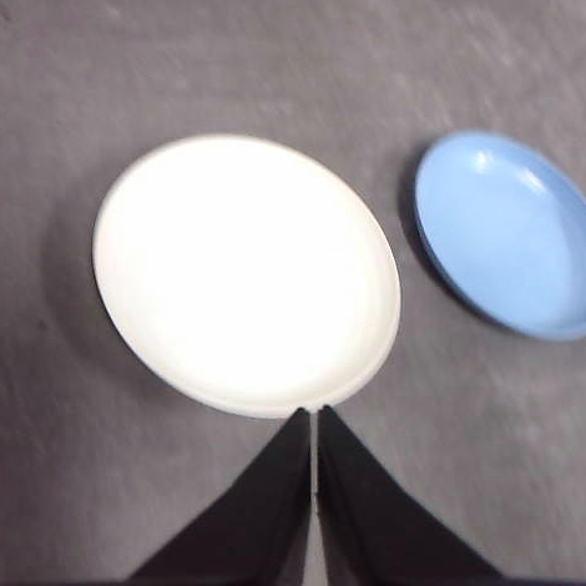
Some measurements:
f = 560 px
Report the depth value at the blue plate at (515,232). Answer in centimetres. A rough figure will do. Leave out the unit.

51

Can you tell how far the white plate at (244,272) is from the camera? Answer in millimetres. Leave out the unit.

388

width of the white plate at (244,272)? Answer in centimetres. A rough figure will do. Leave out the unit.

20

